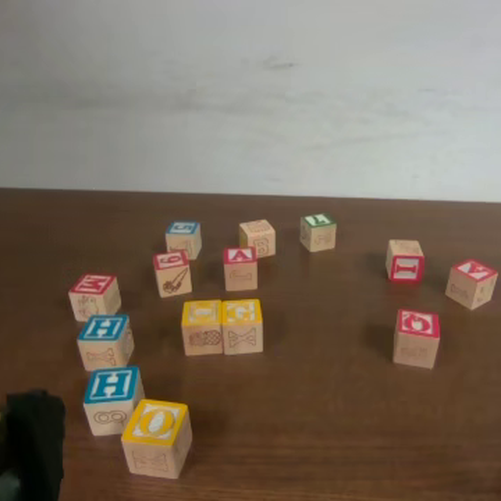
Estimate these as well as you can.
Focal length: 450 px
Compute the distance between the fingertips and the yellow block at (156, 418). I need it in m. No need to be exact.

~0.19 meters

